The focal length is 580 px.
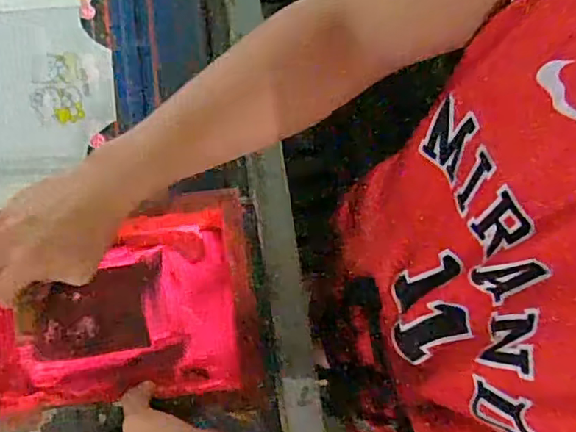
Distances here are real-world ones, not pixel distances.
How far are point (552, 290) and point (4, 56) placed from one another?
0.57m

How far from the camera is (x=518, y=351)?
0.32 metres

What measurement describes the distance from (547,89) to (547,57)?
0.048ft

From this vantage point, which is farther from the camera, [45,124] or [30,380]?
[45,124]

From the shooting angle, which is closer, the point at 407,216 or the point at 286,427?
the point at 407,216

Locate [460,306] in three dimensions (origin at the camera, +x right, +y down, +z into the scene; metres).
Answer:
(0.118, 0.063, 0.408)

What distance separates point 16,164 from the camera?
0.58 meters

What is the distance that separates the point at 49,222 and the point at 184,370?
0.20m

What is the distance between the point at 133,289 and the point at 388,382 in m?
0.27

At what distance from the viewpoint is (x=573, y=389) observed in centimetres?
27.7

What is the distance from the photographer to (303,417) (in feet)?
1.80

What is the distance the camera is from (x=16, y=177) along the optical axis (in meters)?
0.58

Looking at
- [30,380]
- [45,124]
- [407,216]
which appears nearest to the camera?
[407,216]

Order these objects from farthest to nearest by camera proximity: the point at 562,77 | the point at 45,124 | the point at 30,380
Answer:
the point at 45,124
the point at 30,380
the point at 562,77

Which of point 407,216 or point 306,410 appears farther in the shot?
point 306,410

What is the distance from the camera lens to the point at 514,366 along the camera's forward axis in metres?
0.32

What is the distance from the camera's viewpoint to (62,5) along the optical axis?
0.64 metres

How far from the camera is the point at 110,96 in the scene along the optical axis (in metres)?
0.62

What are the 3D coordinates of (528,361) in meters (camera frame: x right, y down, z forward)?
(0.124, 0.076, 0.307)

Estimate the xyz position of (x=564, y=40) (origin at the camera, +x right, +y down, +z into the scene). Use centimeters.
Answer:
(12.6, -8.0, 27.9)

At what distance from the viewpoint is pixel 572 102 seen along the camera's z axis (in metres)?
0.28

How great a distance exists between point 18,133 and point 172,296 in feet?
0.77

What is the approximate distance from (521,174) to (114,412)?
37.0 centimetres
